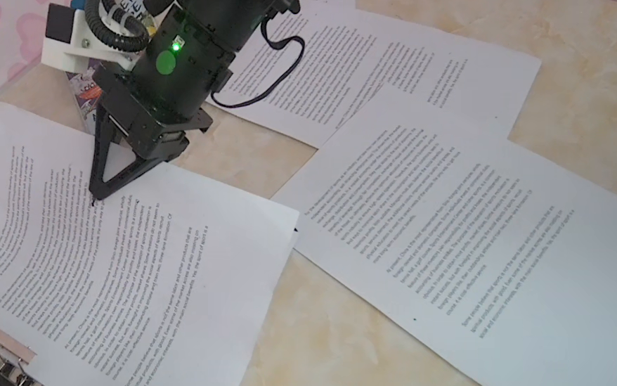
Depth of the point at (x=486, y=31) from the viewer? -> 60.9 cm
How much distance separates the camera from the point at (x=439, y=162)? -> 49.5 cm
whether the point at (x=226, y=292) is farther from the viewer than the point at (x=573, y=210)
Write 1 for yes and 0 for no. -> 0
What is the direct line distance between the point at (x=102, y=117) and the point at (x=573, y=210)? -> 39.4 cm
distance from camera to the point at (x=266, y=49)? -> 58.3 cm
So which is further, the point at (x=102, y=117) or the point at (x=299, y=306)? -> the point at (x=299, y=306)
